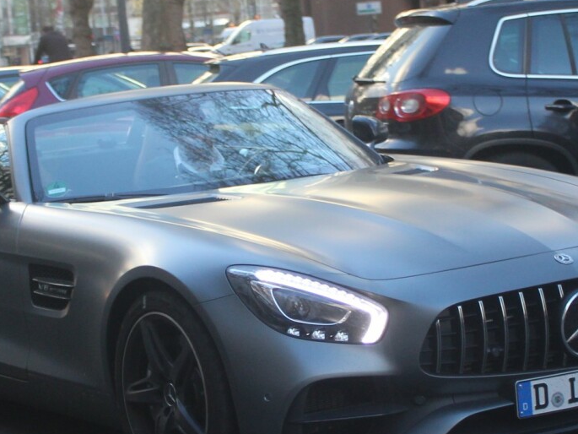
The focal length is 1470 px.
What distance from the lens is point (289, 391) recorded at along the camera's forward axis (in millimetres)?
4435

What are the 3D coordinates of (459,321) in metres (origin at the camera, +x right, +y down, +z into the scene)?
(0.52, 0.32, 4.51)

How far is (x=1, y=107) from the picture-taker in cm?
1434

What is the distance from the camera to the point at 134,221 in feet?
17.0

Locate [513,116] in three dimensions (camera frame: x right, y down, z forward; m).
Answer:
(1.47, -0.66, 9.70)

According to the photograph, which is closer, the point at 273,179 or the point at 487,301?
the point at 487,301

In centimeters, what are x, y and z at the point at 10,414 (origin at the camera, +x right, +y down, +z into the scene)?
(-125, 88, 655)

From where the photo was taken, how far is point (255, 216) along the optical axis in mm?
5045

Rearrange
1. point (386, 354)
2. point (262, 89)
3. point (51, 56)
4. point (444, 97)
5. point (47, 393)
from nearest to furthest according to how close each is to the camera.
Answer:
point (386, 354) → point (47, 393) → point (262, 89) → point (444, 97) → point (51, 56)

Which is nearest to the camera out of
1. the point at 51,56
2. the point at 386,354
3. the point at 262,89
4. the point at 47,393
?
the point at 386,354

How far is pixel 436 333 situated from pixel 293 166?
1.61m

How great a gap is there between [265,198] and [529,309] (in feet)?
3.85

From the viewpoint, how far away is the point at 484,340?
178 inches

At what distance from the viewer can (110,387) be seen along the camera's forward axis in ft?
16.9

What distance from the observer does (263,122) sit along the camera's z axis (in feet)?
20.3

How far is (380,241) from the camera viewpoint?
15.6 ft

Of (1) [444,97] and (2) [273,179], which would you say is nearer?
(2) [273,179]

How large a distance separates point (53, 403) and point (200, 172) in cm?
106

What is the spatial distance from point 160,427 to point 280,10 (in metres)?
37.0

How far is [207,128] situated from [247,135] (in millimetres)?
170

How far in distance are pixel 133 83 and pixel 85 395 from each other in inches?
375

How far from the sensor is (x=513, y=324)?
4576 millimetres

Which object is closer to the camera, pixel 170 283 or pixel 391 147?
pixel 170 283
